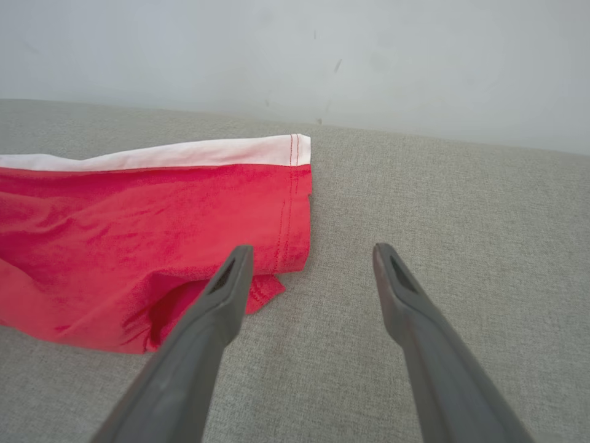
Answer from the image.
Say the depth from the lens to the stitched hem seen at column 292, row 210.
About 210 millimetres.

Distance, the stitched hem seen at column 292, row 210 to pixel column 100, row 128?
About 266 millimetres.

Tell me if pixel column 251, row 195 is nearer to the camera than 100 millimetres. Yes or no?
No.

